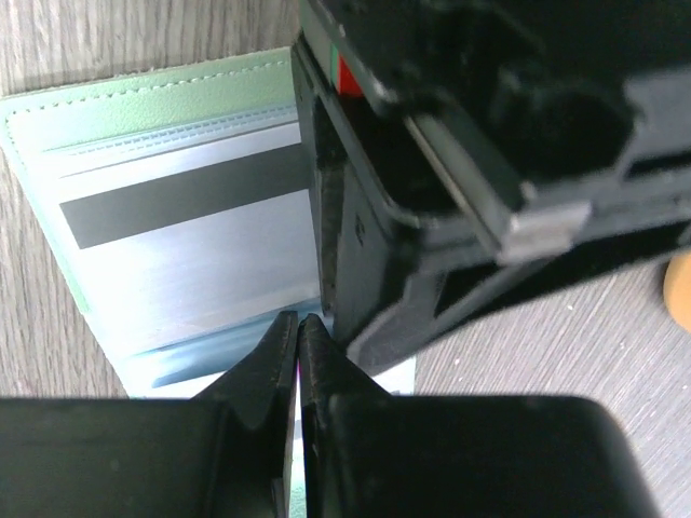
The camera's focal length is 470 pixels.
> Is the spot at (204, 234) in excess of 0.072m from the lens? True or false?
true
